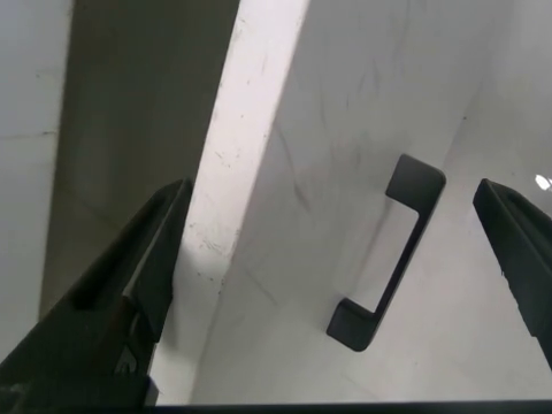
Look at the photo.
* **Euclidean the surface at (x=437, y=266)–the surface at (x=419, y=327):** 43 mm
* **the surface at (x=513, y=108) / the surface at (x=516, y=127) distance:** 10 mm
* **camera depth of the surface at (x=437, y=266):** 228 mm
